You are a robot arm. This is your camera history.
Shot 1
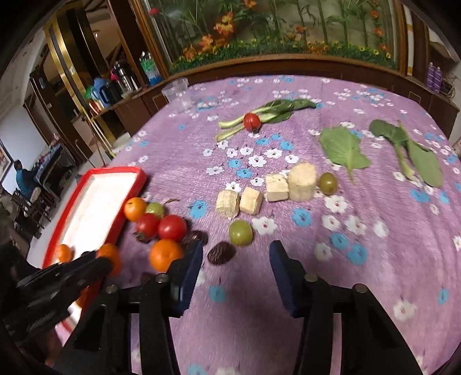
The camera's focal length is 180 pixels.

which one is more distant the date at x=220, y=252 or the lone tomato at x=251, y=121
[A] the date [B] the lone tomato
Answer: B
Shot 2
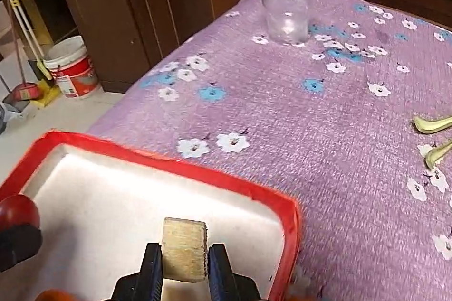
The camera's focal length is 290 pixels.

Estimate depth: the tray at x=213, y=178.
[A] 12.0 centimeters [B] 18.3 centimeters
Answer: B
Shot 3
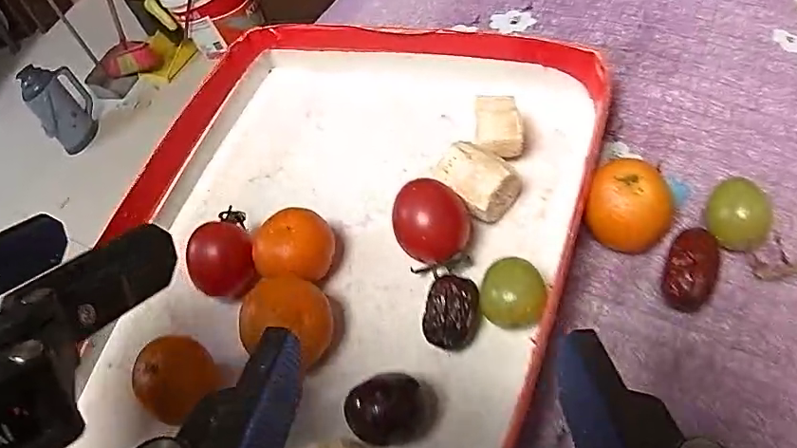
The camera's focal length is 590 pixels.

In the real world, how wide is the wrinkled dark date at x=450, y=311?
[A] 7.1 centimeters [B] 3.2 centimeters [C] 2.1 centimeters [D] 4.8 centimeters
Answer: C
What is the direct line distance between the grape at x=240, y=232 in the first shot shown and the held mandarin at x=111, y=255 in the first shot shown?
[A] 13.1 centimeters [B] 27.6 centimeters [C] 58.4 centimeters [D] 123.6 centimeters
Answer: A
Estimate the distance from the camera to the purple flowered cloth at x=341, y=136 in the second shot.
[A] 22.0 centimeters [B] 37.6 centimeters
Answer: A
